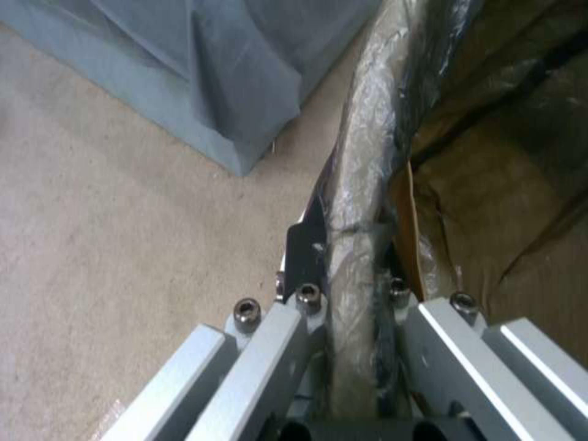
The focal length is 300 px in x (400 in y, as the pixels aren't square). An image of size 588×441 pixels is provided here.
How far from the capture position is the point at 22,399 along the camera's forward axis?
17.23 inches

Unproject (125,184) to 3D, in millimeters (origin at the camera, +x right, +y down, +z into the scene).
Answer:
(-352, -62, 618)

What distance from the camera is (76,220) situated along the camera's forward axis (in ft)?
1.932

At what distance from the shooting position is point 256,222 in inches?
21.02

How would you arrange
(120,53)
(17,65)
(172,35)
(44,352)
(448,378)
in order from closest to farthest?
(448,378)
(172,35)
(44,352)
(120,53)
(17,65)

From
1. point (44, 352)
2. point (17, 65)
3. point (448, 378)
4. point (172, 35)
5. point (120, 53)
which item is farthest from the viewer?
point (17, 65)

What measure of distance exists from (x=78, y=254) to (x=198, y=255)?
23.8cm

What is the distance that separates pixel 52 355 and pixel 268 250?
0.360m

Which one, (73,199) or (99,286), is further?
(73,199)

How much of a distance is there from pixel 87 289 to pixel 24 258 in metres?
0.166

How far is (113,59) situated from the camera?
616 millimetres

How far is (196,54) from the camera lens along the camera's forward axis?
1.240 feet

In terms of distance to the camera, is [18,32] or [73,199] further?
[18,32]

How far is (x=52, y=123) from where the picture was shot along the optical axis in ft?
2.451

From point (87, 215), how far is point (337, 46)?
1.825 ft

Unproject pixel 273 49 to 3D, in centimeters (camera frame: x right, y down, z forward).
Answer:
(-3.0, -18.0, 40.9)

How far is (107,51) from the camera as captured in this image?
0.611 m

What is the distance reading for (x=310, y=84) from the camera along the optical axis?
0.559 meters

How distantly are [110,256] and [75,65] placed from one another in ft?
1.746

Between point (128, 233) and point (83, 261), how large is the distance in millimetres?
85

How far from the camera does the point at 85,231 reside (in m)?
0.573

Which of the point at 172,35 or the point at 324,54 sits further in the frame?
the point at 324,54

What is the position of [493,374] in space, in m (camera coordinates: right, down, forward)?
(0.046, 0.026, 0.069)
